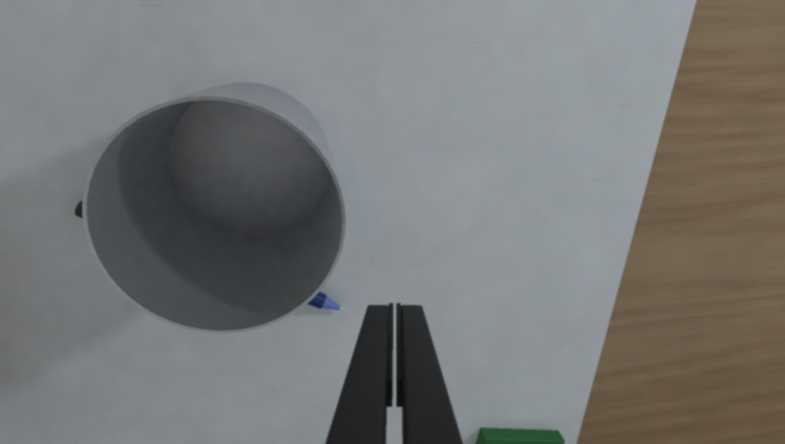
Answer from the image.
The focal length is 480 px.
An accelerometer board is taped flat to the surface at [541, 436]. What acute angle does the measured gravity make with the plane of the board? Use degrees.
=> 2 degrees
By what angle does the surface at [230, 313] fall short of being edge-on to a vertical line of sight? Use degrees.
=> 0 degrees
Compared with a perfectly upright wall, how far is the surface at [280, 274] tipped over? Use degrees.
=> 0 degrees
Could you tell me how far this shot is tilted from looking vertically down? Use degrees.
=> 21 degrees
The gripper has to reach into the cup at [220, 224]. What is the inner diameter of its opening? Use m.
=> 0.082 m
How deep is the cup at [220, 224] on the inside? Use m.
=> 0.095 m
